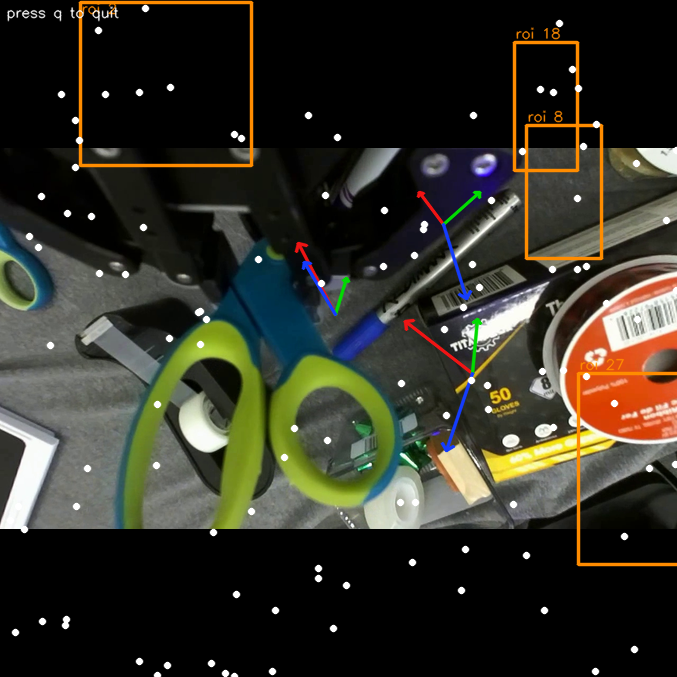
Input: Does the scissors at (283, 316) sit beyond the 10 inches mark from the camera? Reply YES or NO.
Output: NO.
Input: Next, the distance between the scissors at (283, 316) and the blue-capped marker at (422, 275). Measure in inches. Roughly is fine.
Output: Best guess: 6 inches.
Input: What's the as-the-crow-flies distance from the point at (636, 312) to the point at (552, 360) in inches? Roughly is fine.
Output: Best guess: 2 inches.
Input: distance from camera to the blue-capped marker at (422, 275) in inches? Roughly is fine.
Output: Roughly 10 inches from the viewpoint.
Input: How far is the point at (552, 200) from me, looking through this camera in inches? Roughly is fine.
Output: Maybe 10 inches.
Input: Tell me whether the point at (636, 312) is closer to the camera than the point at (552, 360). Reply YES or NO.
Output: YES.
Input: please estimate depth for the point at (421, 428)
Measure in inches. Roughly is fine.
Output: That's 10 inches.
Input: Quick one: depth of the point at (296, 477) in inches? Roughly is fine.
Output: Roughly 4 inches from the viewpoint.
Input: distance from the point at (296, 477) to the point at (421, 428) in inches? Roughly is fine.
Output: It comes to 6 inches.
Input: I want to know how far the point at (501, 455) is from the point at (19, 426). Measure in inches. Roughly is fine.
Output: 16 inches
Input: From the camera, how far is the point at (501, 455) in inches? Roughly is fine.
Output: The depth is 10 inches.
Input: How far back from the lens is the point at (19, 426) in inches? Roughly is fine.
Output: About 14 inches.
